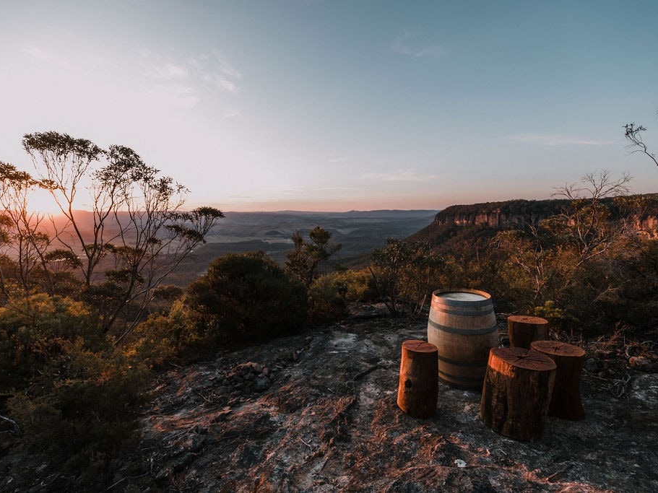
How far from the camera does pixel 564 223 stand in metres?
10.7

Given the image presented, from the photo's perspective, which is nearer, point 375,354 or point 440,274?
point 375,354

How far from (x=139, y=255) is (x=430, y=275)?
9593 mm

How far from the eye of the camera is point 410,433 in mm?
3302

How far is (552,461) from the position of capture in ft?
9.21

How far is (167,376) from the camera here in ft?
18.1

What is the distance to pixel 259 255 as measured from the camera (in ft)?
28.2

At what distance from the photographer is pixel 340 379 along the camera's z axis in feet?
15.1

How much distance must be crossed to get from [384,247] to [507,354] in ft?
18.2

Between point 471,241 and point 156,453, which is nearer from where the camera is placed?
point 156,453

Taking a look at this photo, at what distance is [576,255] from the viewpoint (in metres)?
9.72

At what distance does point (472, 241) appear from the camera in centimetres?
4513

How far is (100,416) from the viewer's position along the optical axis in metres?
3.33

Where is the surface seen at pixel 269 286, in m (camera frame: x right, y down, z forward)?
(-1.52, 1.03, 7.08)

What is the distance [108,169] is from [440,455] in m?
10.9

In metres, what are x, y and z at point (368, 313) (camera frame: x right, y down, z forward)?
(1.13, 1.98, 8.43)

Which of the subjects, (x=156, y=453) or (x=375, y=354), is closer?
(x=156, y=453)

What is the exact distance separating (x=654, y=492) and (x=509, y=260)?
29.0 feet

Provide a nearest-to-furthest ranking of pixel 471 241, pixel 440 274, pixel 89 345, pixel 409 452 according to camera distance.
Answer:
pixel 409 452 < pixel 89 345 < pixel 440 274 < pixel 471 241

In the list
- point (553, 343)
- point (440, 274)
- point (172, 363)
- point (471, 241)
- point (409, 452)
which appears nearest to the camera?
point (409, 452)

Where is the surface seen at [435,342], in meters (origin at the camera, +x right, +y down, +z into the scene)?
(1.48, 1.36, 4.12)

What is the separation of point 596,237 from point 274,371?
11.7 meters

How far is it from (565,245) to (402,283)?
21.2 ft
